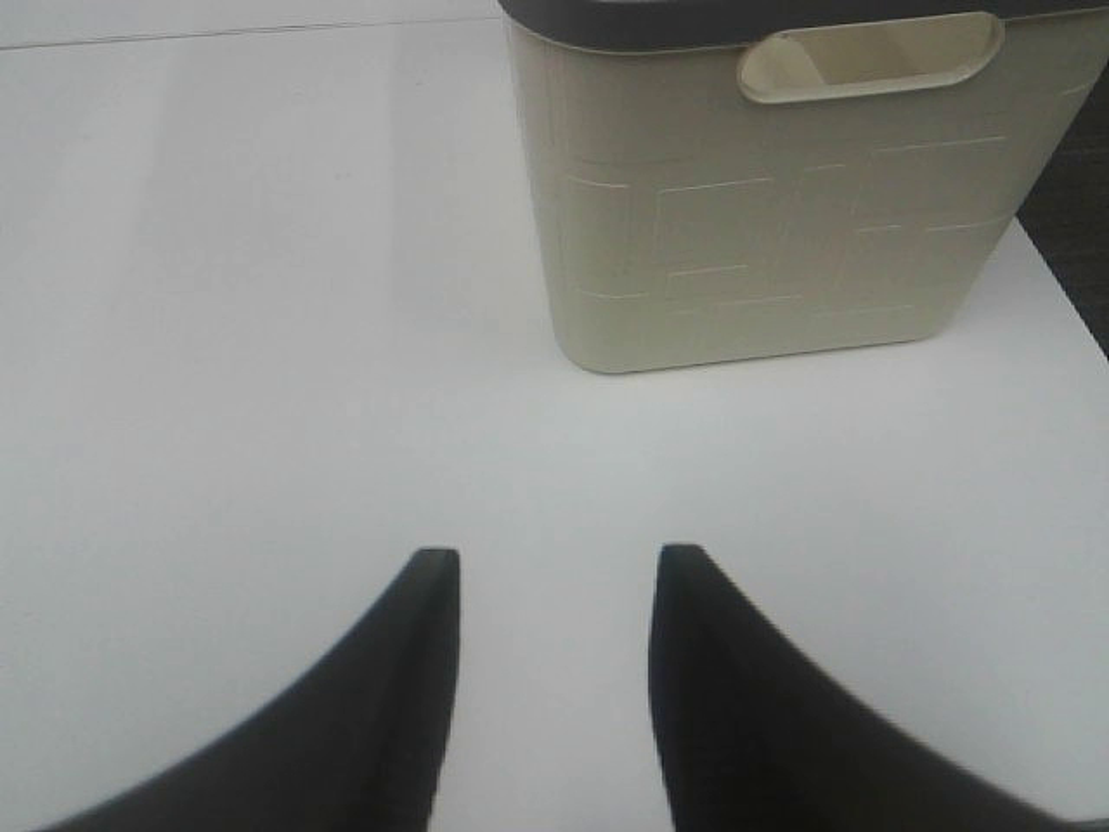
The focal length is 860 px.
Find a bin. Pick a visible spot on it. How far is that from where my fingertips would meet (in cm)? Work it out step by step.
Where the fingertips would meet: pixel (556, 611), depth ≈ 12.0 cm
Bin: pixel (768, 177), depth ≈ 33.7 cm
Ahead = object depth - fingertip depth = 33.7 - 12.0 = 21.7 cm
Right of the fingertips ≈ 8.3 cm
Down from the fingertips ≈ -11.2 cm
Straight-line distance = sqrt(ahead^2 + right^2 + down^2) = sqrt(21.7^2 + 8.3^2 + (-11.2)^2) = 25.8 cm
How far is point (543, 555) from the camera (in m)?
0.385
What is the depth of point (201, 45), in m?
0.645
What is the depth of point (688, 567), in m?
0.111
